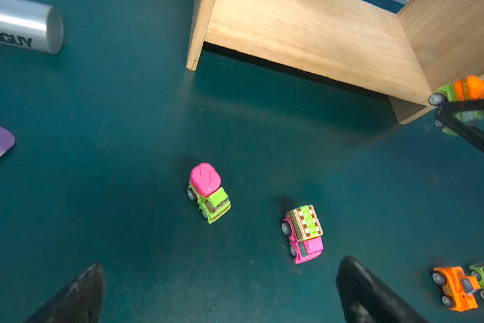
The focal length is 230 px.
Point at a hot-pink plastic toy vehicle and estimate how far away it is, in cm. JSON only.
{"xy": [301, 220], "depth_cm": 23.7}
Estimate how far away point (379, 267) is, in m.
0.28
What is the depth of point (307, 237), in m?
0.23
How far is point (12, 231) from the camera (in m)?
0.19
